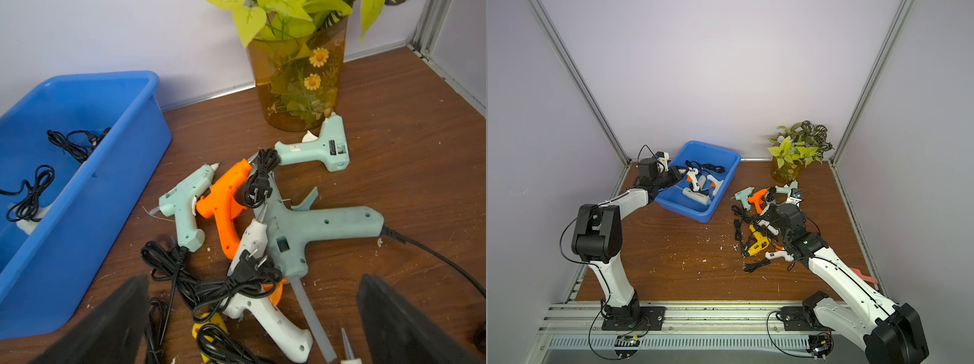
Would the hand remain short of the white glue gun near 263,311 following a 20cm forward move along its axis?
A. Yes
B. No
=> B. No
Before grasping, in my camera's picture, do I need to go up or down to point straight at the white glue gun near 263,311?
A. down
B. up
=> A. down
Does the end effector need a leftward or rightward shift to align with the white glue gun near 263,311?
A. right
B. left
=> A. right
